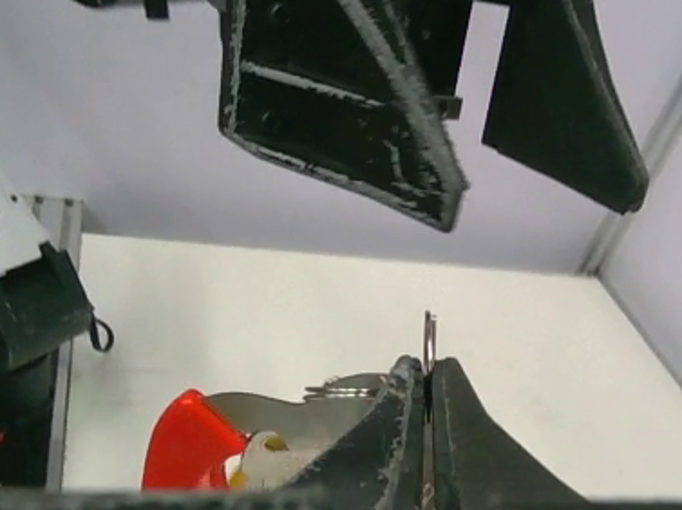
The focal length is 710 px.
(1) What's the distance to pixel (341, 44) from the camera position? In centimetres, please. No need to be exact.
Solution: 19 centimetres, roughly.
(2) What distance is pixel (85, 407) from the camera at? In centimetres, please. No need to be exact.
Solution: Pixel (85, 407) sits about 61 centimetres away.
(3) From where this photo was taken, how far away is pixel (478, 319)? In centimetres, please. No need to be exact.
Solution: The camera is 85 centimetres from pixel (478, 319).
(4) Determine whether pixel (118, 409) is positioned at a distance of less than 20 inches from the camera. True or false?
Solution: False.
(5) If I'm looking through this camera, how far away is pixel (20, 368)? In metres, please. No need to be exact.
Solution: Roughly 0.54 metres.
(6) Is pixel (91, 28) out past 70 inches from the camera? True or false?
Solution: False.
